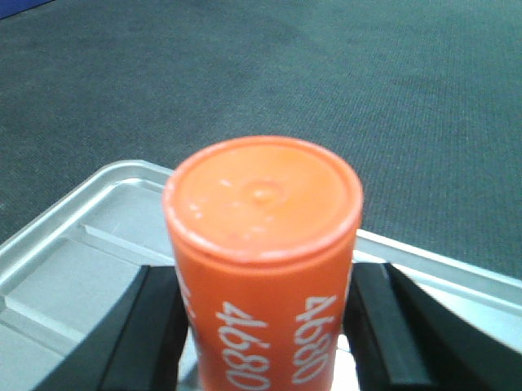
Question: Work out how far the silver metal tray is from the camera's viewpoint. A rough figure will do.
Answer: 17 cm

